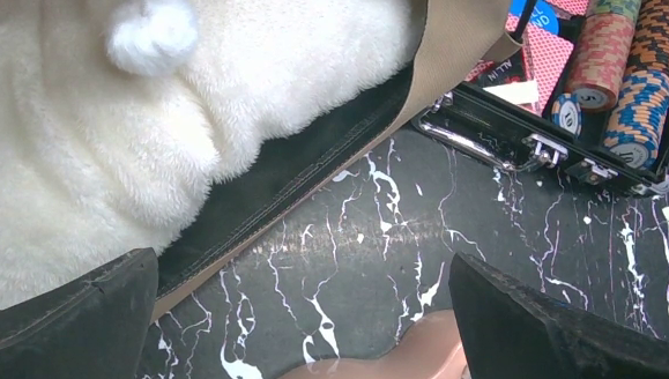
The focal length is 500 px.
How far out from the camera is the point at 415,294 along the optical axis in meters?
0.36

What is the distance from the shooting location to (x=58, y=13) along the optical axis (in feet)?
0.83

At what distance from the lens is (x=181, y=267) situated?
277 millimetres

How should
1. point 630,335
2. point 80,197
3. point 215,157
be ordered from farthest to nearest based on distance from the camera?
point 215,157
point 80,197
point 630,335

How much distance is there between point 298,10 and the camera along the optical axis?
0.834ft

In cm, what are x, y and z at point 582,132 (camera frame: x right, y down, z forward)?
(19.7, -4.5, 40.8)

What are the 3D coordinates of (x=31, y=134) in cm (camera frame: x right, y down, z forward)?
(-14.0, -2.5, 22.5)

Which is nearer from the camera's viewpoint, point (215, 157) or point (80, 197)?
point (80, 197)

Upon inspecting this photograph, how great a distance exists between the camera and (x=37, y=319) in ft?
0.28

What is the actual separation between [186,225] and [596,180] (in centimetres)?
29.4

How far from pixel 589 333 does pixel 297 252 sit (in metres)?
0.27

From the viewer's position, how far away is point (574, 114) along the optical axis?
1.321ft

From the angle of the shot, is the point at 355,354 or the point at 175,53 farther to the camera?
the point at 355,354

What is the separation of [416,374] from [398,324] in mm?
52

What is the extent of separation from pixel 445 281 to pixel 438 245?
0.03 metres

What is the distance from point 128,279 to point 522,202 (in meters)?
0.34

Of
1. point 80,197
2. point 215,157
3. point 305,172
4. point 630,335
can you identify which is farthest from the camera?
point 305,172

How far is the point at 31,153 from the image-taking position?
0.22 metres

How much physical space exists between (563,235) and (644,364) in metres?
0.36

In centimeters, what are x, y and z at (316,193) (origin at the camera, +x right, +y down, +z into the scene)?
(-1.4, 0.3, 36.1)

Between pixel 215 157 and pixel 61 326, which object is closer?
pixel 61 326

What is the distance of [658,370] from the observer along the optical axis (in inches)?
2.52

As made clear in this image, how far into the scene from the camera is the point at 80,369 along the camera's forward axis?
0.10 meters
